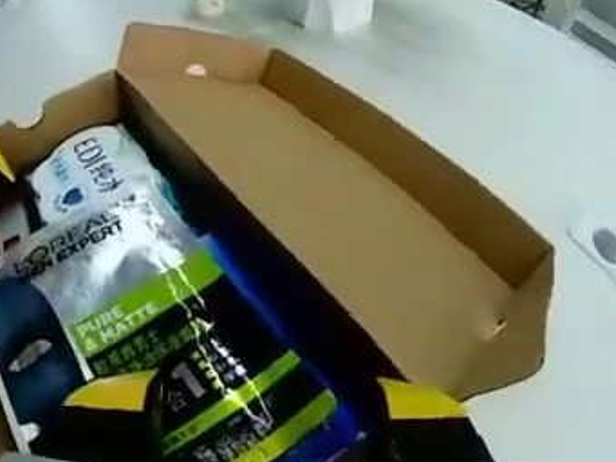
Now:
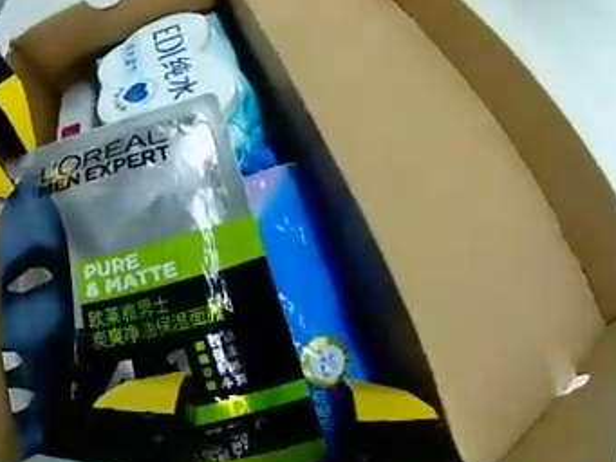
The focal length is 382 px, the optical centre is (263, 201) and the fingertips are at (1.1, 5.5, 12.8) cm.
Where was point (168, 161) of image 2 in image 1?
[124, 230]
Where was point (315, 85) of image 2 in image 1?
[223, 162]
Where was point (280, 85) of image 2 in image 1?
[191, 171]
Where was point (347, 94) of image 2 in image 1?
[247, 167]
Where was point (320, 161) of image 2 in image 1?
[239, 223]
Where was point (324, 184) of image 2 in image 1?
[246, 241]
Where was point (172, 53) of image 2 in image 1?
[95, 161]
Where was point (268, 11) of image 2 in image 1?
[170, 111]
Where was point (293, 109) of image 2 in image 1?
[205, 188]
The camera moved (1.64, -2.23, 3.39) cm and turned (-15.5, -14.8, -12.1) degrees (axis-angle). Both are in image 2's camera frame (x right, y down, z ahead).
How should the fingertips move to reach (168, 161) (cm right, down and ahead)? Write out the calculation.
In image 1: (124, 230)
Lens distortion: too large to triangulate
Estimated depth: about 15.4 cm
Right of the camera = (x - centre x) * depth / focal length = (168 - 263) * 15.4 / 382 = -3.8 cm
Down from the camera = (y - centre y) * depth / focal length = (161 - 201) * 15.4 / 382 = -1.6 cm
From the fingertips = (right, down, depth) - fingertips = (-3.8, -1.6, 15.4) - (1.1, 5.5, 12.8) = (-4.9, -7.1, 2.6) cm
Between the fingers? no
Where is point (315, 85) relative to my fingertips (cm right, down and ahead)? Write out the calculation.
In image 1: (223, 162)
Lens distortion: too large to triangulate
Estimated depth: about 14.4 cm
Right of the camera: about 2.0 cm
Down from the camera: about -4.6 cm
From the fingertips = (right, down, depth) - fingertips = (2.0, -4.6, 14.4) - (1.1, 5.5, 12.8) = (0.9, -10.1, 1.6) cm
Between the fingers? no
